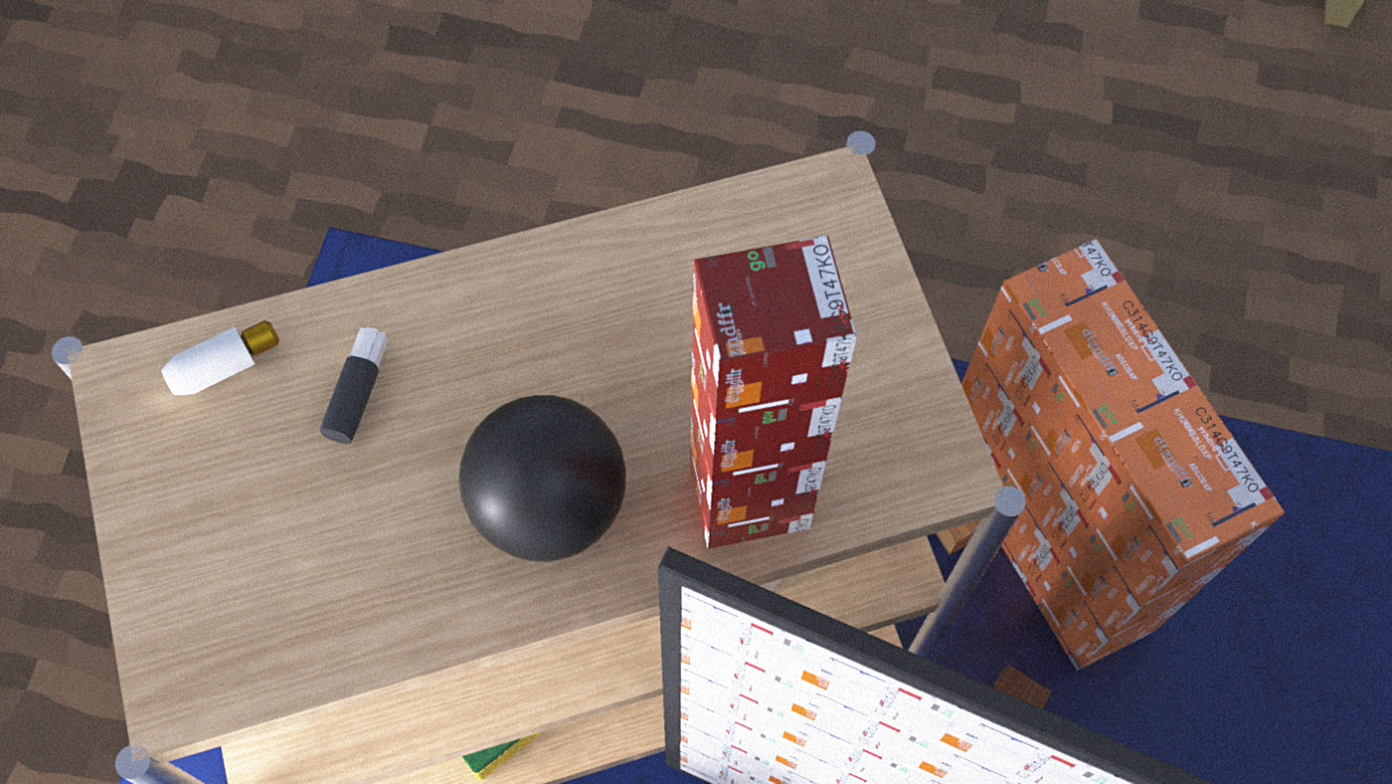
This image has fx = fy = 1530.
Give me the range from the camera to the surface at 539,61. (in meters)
About 2.183 meters
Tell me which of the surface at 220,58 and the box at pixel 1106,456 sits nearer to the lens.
The box at pixel 1106,456
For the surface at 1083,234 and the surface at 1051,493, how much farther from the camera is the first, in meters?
About 1.224 meters
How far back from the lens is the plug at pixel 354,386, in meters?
About 0.648 meters
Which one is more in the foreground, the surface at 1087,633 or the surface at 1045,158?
The surface at 1087,633
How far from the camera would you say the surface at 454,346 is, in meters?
About 0.671 meters
